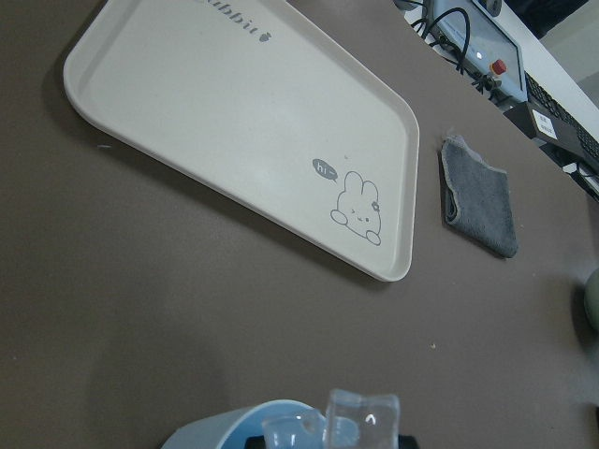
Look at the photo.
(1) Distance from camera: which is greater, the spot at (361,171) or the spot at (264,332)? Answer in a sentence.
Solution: The spot at (361,171) is more distant.
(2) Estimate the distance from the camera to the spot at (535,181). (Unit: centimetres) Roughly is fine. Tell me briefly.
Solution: Roughly 66 cm from the viewpoint.
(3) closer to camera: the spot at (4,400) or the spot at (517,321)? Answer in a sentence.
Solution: The spot at (4,400) is closer.
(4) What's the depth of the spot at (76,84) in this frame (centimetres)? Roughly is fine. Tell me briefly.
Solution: Roughly 27 cm from the viewpoint.
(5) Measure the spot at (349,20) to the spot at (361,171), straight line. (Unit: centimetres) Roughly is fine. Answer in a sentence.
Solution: That's roughly 19 cm.
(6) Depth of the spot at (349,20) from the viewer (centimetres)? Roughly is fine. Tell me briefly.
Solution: Looks like 49 cm.
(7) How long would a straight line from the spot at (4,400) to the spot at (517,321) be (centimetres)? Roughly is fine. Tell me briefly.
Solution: Looks like 49 cm.
